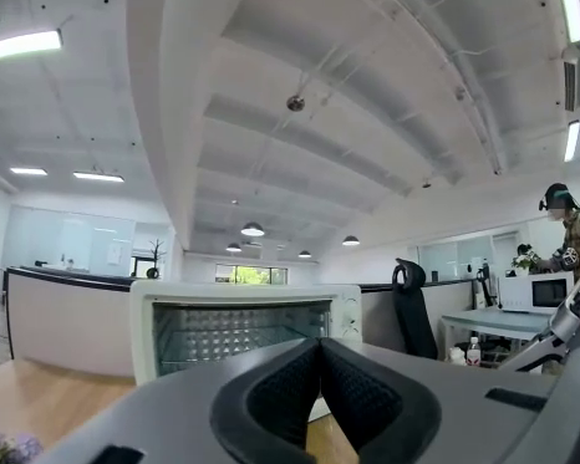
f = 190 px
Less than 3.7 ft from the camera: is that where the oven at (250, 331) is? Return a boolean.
true
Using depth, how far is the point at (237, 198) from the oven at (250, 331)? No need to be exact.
They're about 17 ft apart.
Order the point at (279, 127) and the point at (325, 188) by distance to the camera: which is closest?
I'd say the point at (279, 127).
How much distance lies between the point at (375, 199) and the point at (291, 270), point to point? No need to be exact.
12 ft or so.
